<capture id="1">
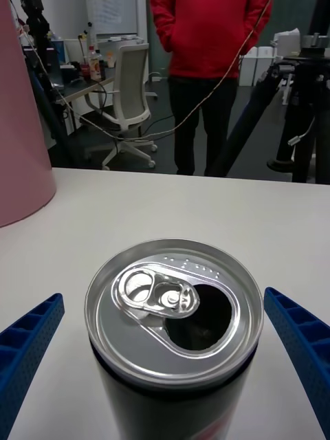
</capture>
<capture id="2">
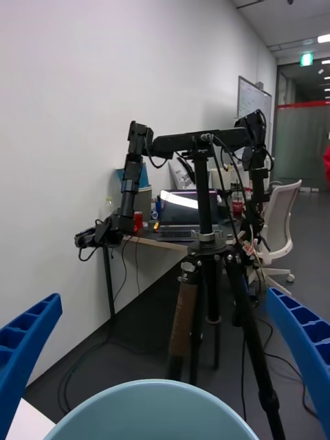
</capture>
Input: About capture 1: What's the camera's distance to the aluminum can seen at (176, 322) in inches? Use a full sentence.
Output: The aluminum can seen at (176, 322) sits 3.0 inches from the camera.
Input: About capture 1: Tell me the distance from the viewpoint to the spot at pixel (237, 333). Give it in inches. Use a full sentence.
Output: The estimated depth of the spot at pixel (237, 333) from the camera is 2.9 inches.
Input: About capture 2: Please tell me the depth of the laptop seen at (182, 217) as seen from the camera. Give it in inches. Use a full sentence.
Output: Looking through the camera, the laptop seen at (182, 217) is about 65.7 inches away.
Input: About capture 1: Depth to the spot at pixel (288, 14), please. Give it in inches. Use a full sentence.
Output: The depth of the spot at pixel (288, 14) is 190.2 inches.
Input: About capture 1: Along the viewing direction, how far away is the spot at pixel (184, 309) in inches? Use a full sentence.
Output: The z-distance from the camera to the spot at pixel (184, 309) is 3.1 inches.
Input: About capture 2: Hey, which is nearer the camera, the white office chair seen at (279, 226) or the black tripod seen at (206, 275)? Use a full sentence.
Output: Out of the white office chair seen at (279, 226) and the black tripod seen at (206, 275), closest to the camera is the black tripod.
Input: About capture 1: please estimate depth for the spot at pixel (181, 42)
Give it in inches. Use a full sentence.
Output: Measured from the camera, the spot at pixel (181, 42) is 54.8 inches away.
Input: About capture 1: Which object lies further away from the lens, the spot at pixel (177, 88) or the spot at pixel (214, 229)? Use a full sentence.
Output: Of the two, the spot at pixel (177, 88) and the spot at pixel (214, 229), the farther is the spot at pixel (177, 88).
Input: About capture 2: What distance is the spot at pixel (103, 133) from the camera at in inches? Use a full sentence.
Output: Looking through the camera, the spot at pixel (103, 133) is about 64.4 inches away.
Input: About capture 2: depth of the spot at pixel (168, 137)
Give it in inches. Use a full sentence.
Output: The spot at pixel (168, 137) appears at a camera distance of 23.9 inches.
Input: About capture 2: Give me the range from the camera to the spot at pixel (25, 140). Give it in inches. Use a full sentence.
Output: The spot at pixel (25, 140) lies at roughly 48.1 inches from the camera.
